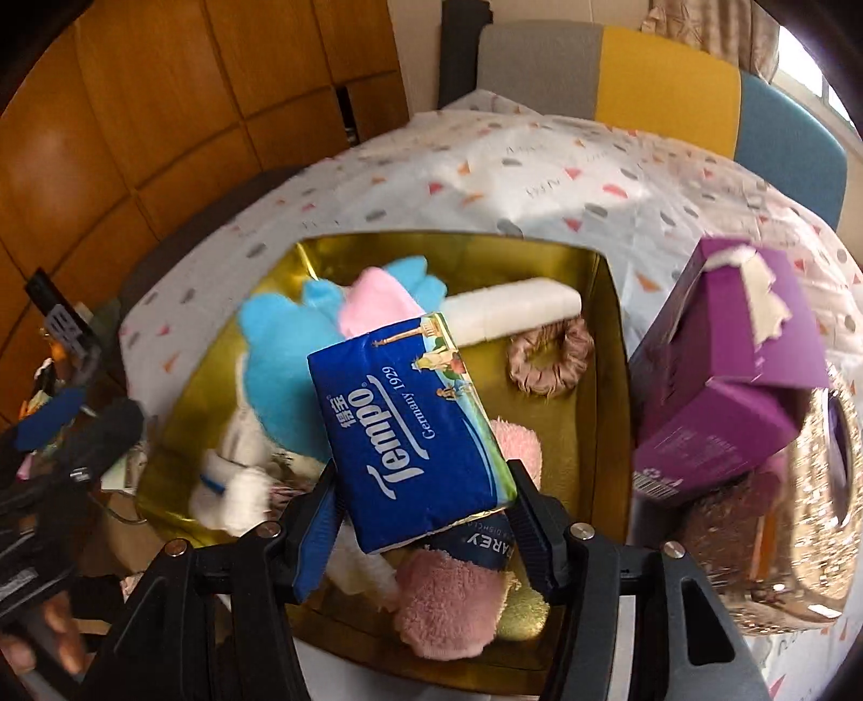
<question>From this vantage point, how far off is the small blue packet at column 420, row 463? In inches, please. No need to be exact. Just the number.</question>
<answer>4</answer>
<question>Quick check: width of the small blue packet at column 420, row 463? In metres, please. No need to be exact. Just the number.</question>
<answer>0.05</answer>
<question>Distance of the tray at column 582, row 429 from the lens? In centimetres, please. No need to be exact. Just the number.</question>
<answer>20</answer>
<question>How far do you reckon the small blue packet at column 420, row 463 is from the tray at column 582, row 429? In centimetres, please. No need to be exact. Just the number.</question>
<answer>14</answer>
